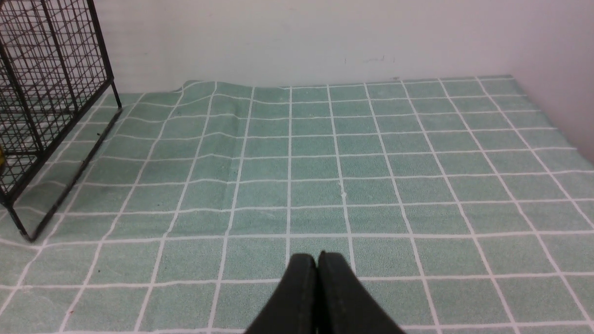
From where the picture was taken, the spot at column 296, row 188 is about 41.7 cm away.
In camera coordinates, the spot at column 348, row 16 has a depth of 55.2 cm.
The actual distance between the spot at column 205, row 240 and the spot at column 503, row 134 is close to 33.7 cm.
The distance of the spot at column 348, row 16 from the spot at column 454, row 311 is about 38.5 cm.
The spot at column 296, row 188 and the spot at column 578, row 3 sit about 43.2 cm from each other.
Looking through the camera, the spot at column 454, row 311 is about 29.6 cm away.
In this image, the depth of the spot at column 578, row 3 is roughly 54.6 cm.
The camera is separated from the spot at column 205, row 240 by 36.1 cm.
